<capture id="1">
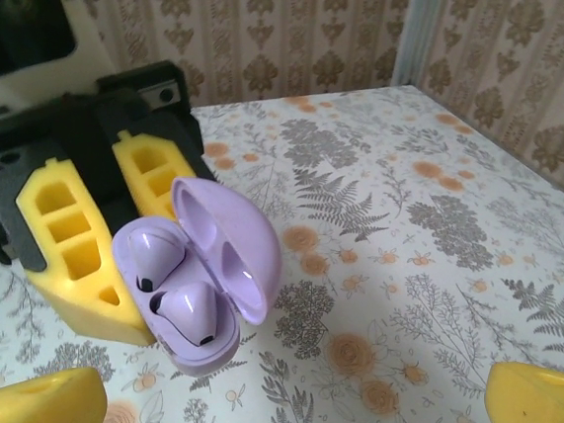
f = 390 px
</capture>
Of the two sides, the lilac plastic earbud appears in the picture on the left.
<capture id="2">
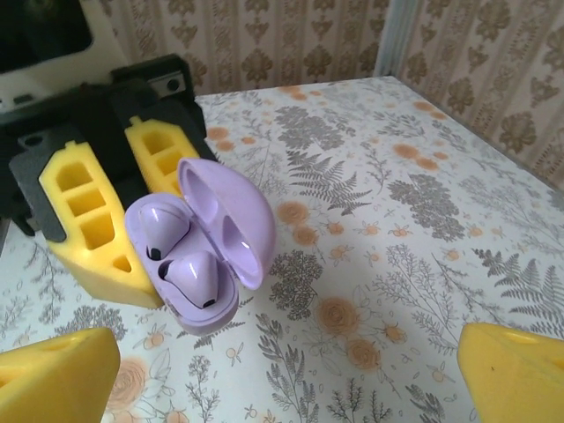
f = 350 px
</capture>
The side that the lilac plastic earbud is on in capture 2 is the left.
